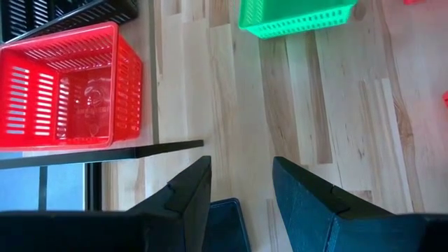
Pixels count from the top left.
**Question:** Tell me the name of whichever is farther from the gripper's fingertips, the black basket at (72,14) or the green basket at (262,13).
**Answer:** The green basket

**Question:** Given that the red basket at (71,77) won't move, must the green basket at (262,13) go left or right to reach it?
**Answer:** Left

**Question:** From the red basket at (71,77), is the green basket at (262,13) down or up in the frame?
**Answer:** Up

